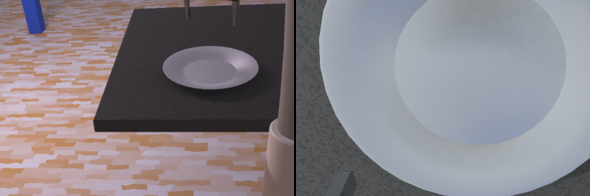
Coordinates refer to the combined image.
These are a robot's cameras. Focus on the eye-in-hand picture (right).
(1) Robot, how far forward along the gripper's pointing direction is the plate at pixel (480, 57) from your fingertips in mm?
Solution: 117 mm
